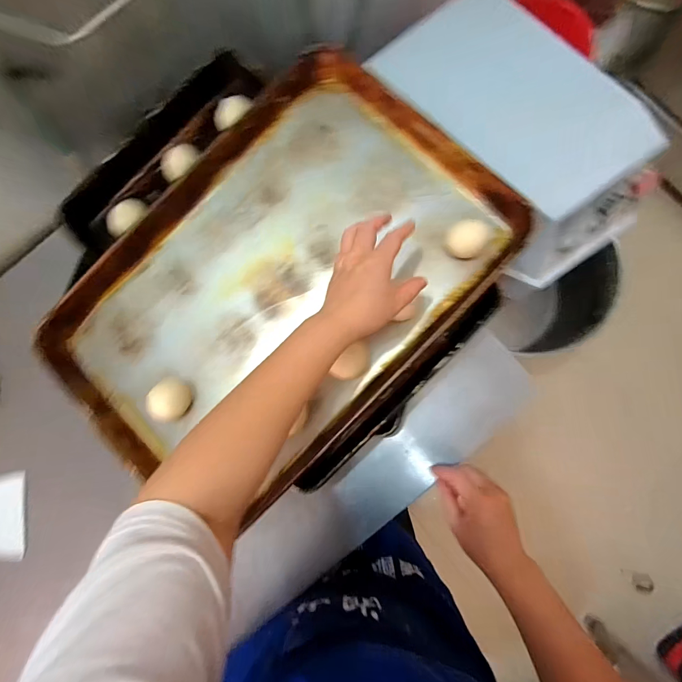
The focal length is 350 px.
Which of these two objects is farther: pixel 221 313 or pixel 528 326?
pixel 528 326

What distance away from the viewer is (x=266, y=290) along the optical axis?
0.509 metres

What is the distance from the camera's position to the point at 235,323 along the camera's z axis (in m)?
0.507

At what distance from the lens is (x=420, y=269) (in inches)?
19.28

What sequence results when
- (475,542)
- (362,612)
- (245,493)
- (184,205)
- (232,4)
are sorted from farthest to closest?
(232,4) → (184,205) → (362,612) → (475,542) → (245,493)

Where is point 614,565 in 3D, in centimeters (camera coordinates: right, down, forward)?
(115.0, 94.5, 146.3)

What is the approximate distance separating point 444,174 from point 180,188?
370mm

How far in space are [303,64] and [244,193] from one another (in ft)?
0.646

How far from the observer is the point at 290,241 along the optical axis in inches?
20.13

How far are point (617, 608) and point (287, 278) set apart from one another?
1682 millimetres

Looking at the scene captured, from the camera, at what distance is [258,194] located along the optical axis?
1.694ft

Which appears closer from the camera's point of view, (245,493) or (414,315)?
(245,493)

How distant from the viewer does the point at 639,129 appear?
1.726 feet

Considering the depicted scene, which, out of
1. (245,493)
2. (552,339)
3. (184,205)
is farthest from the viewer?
(552,339)

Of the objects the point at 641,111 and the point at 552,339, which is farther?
the point at 552,339

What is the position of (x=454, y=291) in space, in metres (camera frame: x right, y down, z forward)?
(0.152, -0.067, 0.467)

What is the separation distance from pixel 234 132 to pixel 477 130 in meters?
0.488

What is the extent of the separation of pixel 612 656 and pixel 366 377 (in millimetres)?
1353

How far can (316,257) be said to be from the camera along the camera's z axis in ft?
1.641

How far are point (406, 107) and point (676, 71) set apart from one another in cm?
128.4

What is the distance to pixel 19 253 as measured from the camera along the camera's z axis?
0.670 m

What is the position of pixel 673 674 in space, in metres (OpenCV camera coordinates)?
(1.010, 1.014, 1.058)

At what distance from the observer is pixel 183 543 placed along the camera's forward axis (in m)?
0.236
